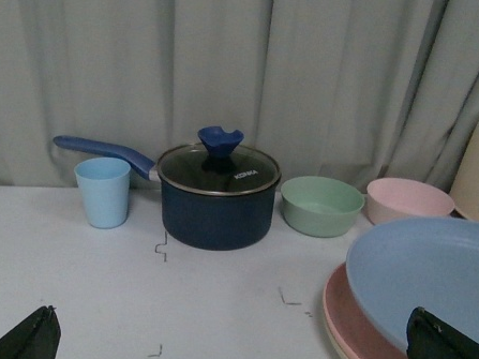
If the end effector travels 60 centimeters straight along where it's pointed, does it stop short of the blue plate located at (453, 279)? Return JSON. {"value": false}
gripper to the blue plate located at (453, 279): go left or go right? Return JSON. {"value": "right"}
